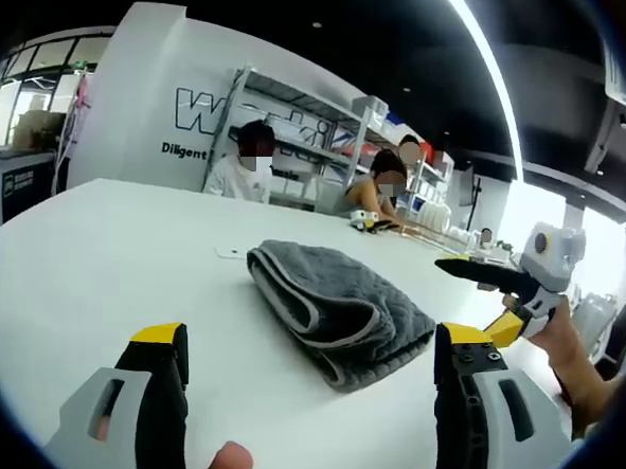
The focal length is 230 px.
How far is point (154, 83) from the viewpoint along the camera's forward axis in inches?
58.84

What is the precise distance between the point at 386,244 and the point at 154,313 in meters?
0.811

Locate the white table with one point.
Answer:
[95, 260]

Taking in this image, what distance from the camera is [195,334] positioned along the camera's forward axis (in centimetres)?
16.4

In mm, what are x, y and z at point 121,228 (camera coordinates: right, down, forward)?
(-339, -9, 289)

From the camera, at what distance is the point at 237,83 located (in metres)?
1.901

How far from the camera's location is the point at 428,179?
15.108ft

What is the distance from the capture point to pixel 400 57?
6.576ft

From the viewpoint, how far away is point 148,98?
1542 millimetres

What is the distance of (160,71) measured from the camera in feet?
4.839

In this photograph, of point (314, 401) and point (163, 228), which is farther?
point (163, 228)

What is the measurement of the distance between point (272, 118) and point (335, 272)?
2.413 meters

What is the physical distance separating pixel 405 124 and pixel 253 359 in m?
4.960

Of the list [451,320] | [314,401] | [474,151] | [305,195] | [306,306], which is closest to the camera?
[314,401]

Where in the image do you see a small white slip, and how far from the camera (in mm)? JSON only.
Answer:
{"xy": [229, 252], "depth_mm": 361}

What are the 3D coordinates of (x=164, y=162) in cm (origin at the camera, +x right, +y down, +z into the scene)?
(-159.9, -76.8, 194.7)

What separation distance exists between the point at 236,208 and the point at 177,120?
6.544 feet

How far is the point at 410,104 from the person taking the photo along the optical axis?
316.7 cm

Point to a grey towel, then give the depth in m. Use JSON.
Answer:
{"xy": [333, 304], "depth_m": 0.179}
